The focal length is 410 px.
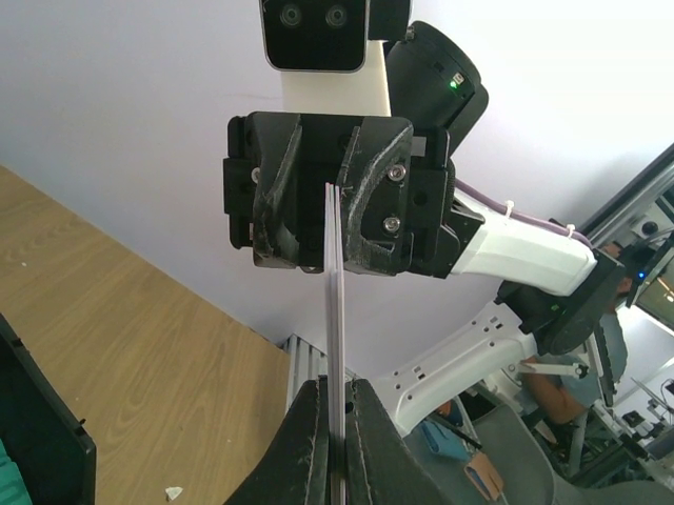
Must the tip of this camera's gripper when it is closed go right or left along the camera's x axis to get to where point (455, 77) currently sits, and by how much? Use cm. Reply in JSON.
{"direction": "right", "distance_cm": 7.0}

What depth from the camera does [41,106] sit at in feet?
2.022

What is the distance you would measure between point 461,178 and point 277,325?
0.427 metres

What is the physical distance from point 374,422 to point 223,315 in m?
0.665

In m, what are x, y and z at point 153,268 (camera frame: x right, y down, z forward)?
(-0.294, 0.019, 0.663)

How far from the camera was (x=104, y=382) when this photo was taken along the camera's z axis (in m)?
0.444

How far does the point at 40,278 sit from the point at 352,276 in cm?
46.3

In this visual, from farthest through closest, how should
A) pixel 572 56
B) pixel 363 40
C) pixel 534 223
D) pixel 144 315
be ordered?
pixel 572 56 > pixel 144 315 > pixel 534 223 > pixel 363 40

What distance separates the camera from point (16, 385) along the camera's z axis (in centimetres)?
31.6

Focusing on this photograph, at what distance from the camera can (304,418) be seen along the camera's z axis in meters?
0.073

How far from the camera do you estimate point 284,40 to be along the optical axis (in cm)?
16.7

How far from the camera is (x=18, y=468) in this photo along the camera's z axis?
12.45 inches

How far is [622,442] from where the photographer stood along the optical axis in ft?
9.674

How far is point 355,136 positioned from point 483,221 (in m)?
0.193

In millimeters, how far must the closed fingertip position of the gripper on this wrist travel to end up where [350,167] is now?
73

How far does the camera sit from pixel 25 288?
1.524 feet

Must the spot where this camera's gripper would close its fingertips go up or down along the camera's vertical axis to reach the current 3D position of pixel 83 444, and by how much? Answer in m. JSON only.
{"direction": "down", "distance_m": 0.104}

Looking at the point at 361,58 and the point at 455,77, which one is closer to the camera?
the point at 361,58

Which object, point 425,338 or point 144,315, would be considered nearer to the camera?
point 144,315

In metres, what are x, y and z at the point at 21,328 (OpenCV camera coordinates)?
(-0.326, 0.075, 0.424)

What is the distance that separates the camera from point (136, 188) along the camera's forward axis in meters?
0.667

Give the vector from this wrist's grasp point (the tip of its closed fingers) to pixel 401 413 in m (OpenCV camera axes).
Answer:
(0.075, 0.145, 0.375)

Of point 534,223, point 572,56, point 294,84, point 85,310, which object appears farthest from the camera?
point 572,56

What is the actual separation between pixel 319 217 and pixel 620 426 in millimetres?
3838

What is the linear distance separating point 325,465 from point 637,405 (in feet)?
13.862

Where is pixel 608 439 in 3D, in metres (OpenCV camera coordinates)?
(2.005, 1.342, 3.004)

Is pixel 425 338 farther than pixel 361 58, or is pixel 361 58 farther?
pixel 425 338
